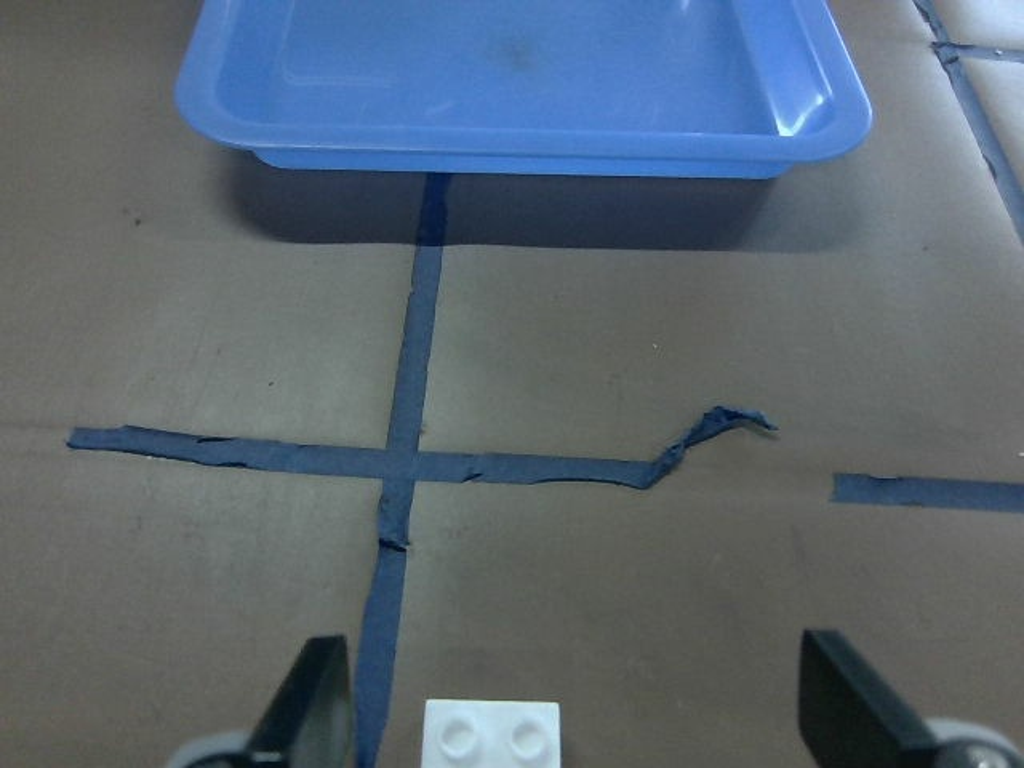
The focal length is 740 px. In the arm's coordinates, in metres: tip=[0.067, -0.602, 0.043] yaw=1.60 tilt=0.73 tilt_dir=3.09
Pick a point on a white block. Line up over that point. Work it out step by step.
White block: pixel (468, 735)
Going straight down, the gripper lands at: (550, 699)
Error right in the picture ≈ -0.021 m
Error up in the picture ≈ -0.012 m
Picture right, in the arm's axes = (cos(yaw), sin(yaw)) = (cos(1.60), sin(1.60)) = (-0.029, 1.000)
Picture up, in the arm's axes = (-sin(yaw), cos(yaw)) = (-1.000, -0.029)
Move = error right · picture right + error up · picture up = -0.021 · (-0.029, 1.000) + (-0.012) · (-1.000, -0.029) = (0.013, -0.021) m
New position = tip + move = (0.067, -0.602) + (0.013, -0.021) = (0.080, -0.623) m
Length of the move = √(0.013² + (-0.021)²) = 0.025 m
Lined up already (within 0.02 m)? 0.025 ≥ 0.02, so no
